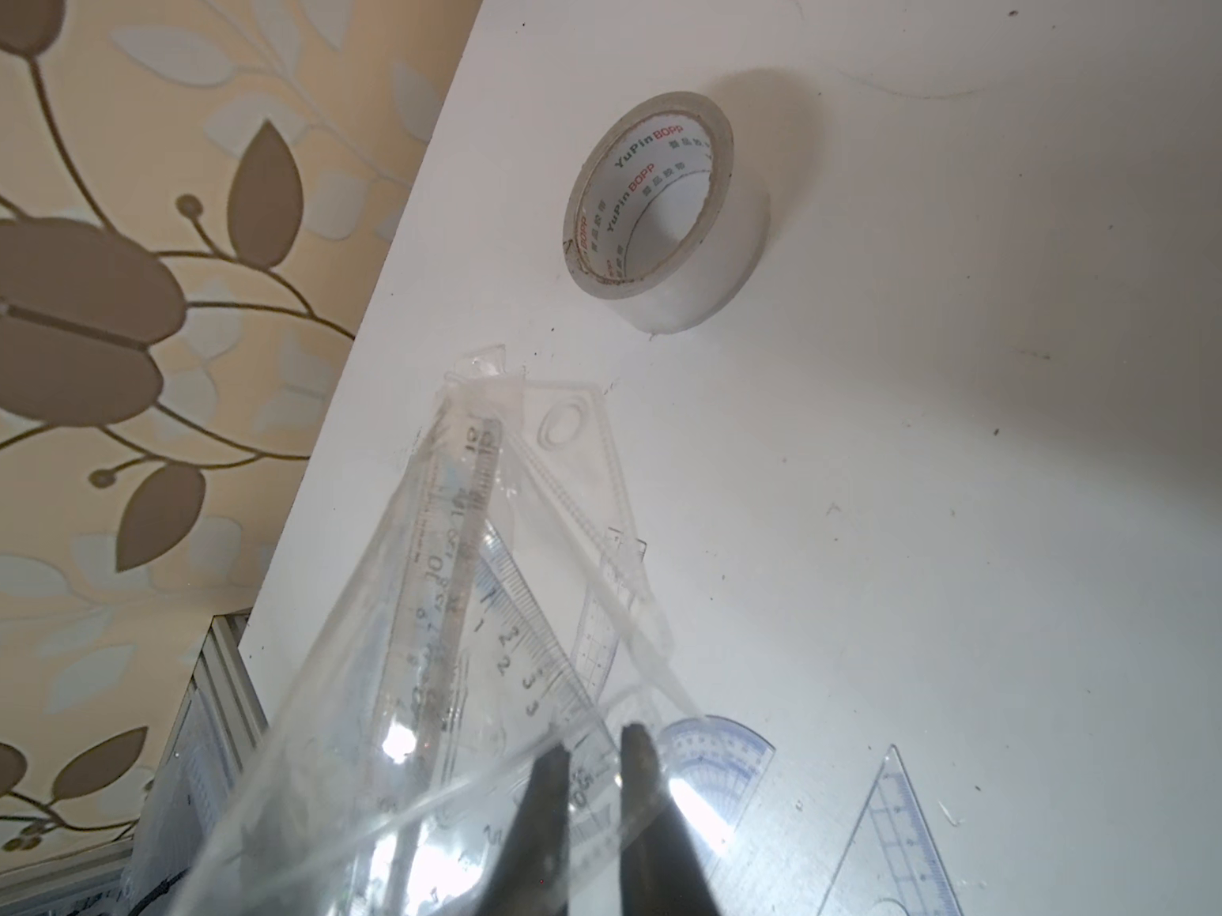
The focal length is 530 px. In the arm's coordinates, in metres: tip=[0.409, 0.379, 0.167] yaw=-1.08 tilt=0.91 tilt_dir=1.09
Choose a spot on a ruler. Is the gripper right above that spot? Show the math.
Ruler: at (888, 903)
Where the gripper would land: (810, 678)
Gap right in the image ≈ 0.020 m
Gap up in the image ≈ -0.071 m
Image right, in the arm's axes = (cos(yaw), sin(yaw)) = (cos(-1.08), sin(-1.08)) = (0.471, -0.882)
Image up, in the arm's axes = (-sin(yaw), cos(yaw)) = (0.882, 0.471)
Move = gap right × image right + gap up × image up = 0.020 × (0.471, -0.882) + (-0.071) × (0.882, 0.471) = (-0.053, -0.051) m
Goal = tip + move = (0.409, 0.379) + (-0.053, -0.051) = (0.356, 0.328) m
Length of the move = √((-0.053)² + (-0.051)²) = 0.074 m
Lined up (within 0.02 m)? 0.074 ≥ 0.02, so no
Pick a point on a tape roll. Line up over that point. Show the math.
Tape roll: at (667, 215)
Where the gripper would land: (810, 678)
Gap right in the image ≈ -0.056 m
Gap up in the image ≈ 0.228 m
Image right, in the arm's axes = (cos(yaw), sin(yaw)) = (cos(-1.08), sin(-1.08)) = (0.471, -0.882)
Image up, in the arm's axes = (-sin(yaw), cos(yaw)) = (0.882, 0.471)
Move = gap right × image right + gap up × image up = -0.056 × (0.471, -0.882) + 0.228 × (0.882, 0.471) = (0.175, 0.157) m
Goal = tip + move = (0.409, 0.379) + (0.175, 0.157) = (0.584, 0.536) m
Length of the move = √(0.175² + 0.157²) = 0.235 m
Lined up before moving (within 0.02 m)? 0.235 ≥ 0.02, so no
